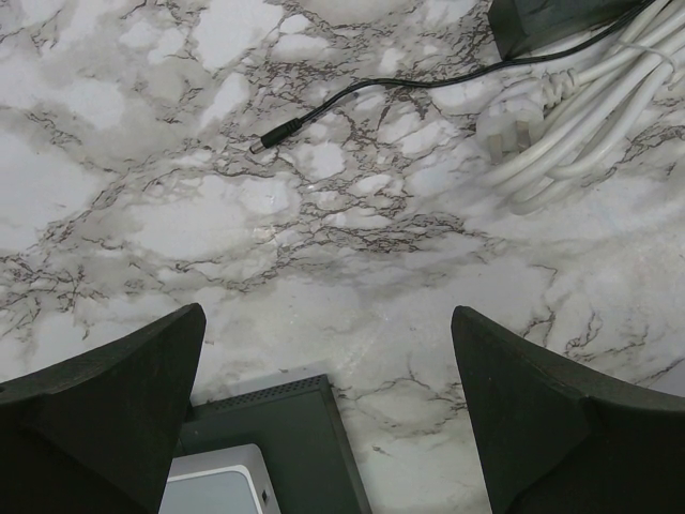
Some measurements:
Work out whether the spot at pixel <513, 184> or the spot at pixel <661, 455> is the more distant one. The spot at pixel <513, 184>
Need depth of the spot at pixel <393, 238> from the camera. 0.260 m
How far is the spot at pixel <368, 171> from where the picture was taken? 0.256 m
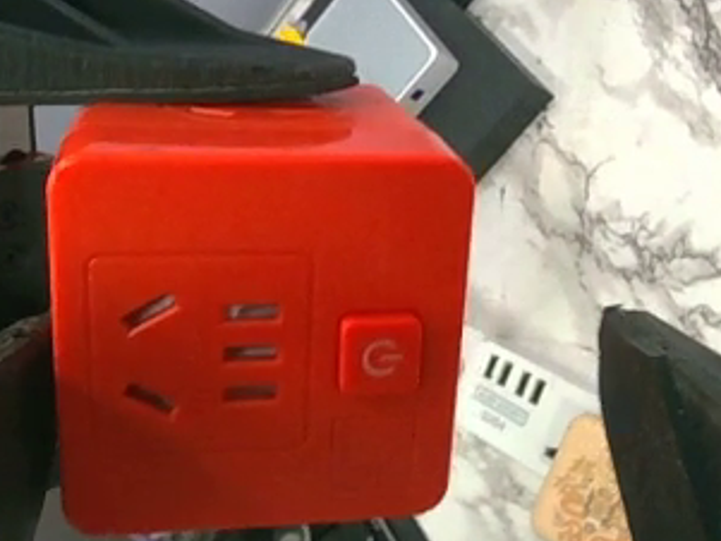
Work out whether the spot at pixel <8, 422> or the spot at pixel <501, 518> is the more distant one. The spot at pixel <501, 518>
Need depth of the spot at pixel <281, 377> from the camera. 0.133 m
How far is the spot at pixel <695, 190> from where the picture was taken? 0.475 m
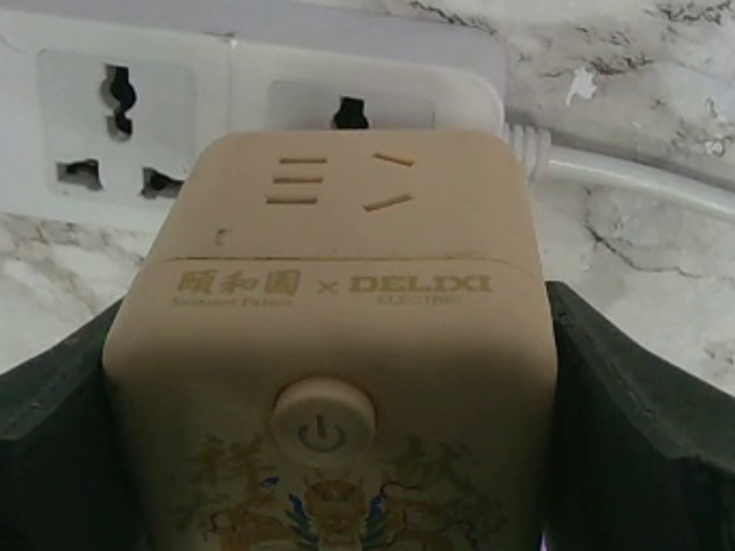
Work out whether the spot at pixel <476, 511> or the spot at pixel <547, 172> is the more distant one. The spot at pixel <547, 172>
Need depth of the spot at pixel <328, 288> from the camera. 0.107 m
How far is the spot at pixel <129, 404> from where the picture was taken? 0.106 m
